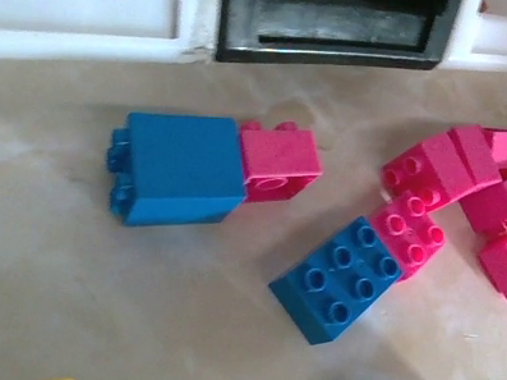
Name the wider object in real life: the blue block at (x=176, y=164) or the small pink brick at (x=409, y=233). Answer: blue block
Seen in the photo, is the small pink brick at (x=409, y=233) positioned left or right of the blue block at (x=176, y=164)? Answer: right
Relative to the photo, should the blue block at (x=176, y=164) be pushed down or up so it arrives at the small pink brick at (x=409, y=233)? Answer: down
